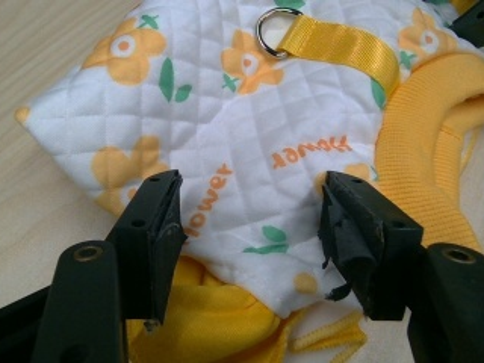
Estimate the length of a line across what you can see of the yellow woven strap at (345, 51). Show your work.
Physical size ≈ 4.4 cm
Endpoints: (289, 27), (397, 73)
Size in pixels = sqrt((397 - 289)^2 + (73 - 27)^2) = 117 px
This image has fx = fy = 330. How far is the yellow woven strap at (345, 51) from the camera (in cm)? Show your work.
Depth = focal length * physical size / size in pixels = 330 * 4.4 / 117 = 12.4 cm
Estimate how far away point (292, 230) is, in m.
0.09
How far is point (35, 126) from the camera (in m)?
0.09
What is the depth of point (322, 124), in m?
0.10
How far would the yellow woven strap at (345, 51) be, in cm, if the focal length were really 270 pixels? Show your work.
Depth = focal length * physical size / size in pixels = 270 * 4.4 / 117 = 10.2 cm
